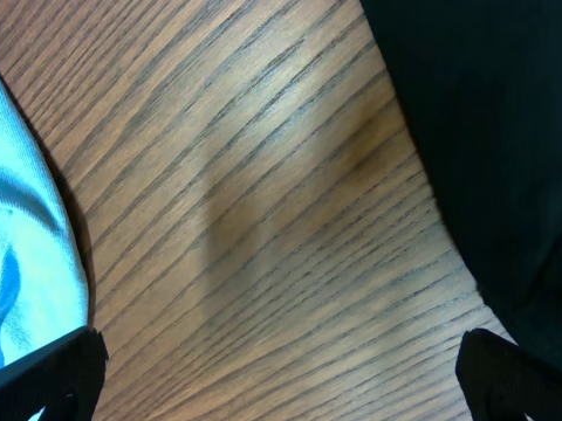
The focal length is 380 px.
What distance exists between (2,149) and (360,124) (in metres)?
0.15

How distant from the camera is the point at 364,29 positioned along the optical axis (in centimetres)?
13.2

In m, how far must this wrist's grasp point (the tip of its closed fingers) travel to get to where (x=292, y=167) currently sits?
0.07

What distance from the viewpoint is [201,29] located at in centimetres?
13.9

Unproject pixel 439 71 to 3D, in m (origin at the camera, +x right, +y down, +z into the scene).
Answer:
(0.055, -0.048, 0.131)

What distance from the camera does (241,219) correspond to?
15.8 cm

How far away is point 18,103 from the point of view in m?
0.16

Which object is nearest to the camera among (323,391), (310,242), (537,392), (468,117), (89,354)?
(537,392)

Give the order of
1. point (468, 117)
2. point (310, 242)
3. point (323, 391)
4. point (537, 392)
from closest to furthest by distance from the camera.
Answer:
point (537, 392), point (468, 117), point (310, 242), point (323, 391)

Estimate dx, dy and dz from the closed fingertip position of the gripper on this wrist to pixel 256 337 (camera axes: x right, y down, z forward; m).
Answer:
(-0.011, 0.023, 0.078)

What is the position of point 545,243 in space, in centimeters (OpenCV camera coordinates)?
(9.9, 1.2, 14.1)

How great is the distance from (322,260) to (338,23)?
90 mm

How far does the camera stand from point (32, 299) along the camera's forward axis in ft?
0.60

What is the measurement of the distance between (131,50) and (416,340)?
0.17 metres

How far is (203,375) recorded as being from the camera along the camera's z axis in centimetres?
18.4

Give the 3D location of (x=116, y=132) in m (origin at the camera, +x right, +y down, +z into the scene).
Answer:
(-0.067, -0.032, 0.155)

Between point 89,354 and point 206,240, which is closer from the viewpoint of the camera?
point 89,354

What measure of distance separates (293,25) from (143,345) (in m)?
0.16

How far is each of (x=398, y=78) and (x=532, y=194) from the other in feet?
0.21

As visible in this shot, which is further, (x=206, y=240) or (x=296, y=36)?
(x=206, y=240)

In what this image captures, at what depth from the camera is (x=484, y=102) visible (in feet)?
0.43

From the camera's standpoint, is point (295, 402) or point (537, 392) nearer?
point (537, 392)

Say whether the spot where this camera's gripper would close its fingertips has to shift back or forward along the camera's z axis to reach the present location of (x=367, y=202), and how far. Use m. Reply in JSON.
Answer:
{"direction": "forward", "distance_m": 0.054}

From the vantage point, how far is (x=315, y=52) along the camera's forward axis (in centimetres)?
13.6

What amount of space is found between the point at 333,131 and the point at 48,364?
112mm

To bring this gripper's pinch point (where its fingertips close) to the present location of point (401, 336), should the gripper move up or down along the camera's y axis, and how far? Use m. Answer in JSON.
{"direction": "down", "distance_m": 0.020}

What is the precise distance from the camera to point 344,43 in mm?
134
